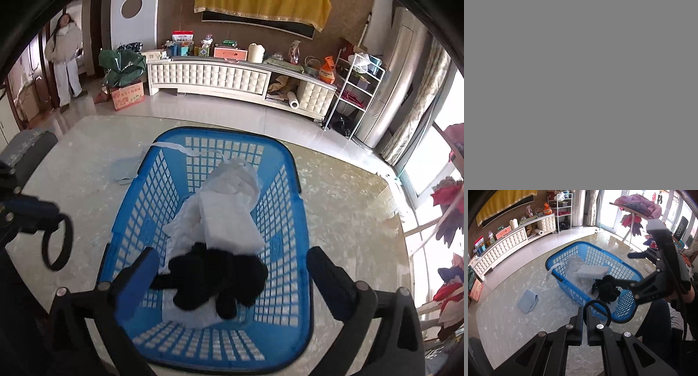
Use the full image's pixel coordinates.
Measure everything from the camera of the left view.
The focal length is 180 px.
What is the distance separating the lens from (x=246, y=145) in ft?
0.774

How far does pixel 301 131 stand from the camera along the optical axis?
4.285 ft

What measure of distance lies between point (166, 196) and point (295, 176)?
0.176 meters

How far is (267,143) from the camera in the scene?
23.0 cm

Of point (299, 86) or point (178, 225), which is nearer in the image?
point (178, 225)

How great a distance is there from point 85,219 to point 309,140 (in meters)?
1.419

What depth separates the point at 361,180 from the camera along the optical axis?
1.352 ft

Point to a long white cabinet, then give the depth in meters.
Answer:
(208,76), 1.249 meters

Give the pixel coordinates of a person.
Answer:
[65,54]

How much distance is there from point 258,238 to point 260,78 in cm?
146.0

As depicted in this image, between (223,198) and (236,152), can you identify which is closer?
(223,198)

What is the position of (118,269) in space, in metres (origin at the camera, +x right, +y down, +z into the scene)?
(-0.104, 0.066, 0.125)

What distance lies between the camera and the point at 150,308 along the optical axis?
0.514 ft

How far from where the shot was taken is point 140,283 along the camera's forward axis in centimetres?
7.7

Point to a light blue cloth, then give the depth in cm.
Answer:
(126, 170), 32.9 cm

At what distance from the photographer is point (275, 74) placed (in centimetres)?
128.9

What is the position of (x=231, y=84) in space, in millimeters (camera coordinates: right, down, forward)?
(-18, -956, 1296)

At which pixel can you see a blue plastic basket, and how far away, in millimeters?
(292, 202), 178 millimeters

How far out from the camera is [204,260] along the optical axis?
0.166 m

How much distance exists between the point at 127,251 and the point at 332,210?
1.219ft

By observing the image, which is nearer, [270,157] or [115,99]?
[270,157]
